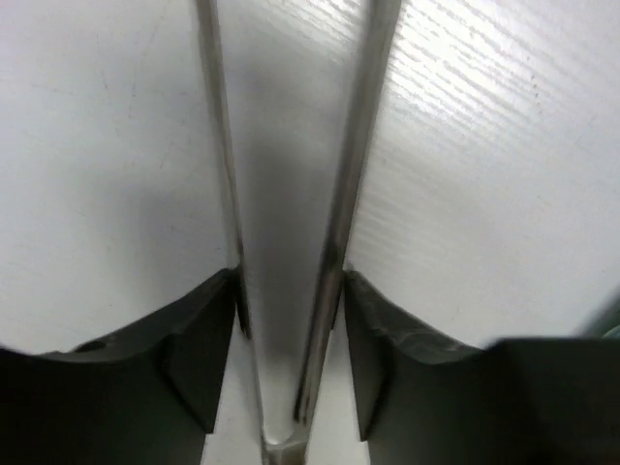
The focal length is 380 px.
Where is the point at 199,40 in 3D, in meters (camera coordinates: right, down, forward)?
(-0.032, -0.061, 0.118)

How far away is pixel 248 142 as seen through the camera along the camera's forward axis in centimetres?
13.1

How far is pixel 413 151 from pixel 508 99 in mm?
34

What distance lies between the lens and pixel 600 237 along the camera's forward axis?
0.469 feet

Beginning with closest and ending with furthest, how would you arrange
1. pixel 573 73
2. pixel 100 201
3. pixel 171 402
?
pixel 171 402 → pixel 573 73 → pixel 100 201

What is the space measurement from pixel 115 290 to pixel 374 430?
4.69 inches

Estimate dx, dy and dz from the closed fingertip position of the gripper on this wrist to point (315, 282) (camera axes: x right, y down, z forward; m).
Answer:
(0.010, 0.002, 0.004)

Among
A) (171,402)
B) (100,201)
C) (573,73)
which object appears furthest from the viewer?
(100,201)

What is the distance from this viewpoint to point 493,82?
0.399 ft

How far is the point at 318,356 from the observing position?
16.9 centimetres

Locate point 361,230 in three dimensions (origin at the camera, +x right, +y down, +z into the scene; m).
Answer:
(0.022, -0.002, 0.144)

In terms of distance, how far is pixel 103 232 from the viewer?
0.15 meters

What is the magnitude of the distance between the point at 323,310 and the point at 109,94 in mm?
112

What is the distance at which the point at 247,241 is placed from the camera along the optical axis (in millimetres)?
146

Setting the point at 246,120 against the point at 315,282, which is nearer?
the point at 246,120

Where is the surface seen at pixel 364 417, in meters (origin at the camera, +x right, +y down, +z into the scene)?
(0.016, 0.048, 0.100)

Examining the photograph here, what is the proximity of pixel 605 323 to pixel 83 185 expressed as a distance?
0.700ft

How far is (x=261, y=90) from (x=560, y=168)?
107mm

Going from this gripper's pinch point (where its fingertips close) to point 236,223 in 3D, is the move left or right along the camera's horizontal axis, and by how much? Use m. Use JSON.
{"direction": "left", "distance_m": 0.019}

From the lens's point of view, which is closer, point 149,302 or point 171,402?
point 171,402

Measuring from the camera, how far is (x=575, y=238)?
14.3cm

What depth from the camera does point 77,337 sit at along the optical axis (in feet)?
0.55

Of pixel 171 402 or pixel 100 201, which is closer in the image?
pixel 171 402

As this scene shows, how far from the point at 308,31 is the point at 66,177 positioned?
10.0cm

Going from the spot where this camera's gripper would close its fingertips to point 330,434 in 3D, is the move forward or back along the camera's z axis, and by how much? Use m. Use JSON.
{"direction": "forward", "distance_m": 0.040}

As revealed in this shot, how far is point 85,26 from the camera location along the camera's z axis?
0.12 m

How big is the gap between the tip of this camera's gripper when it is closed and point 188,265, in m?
0.04
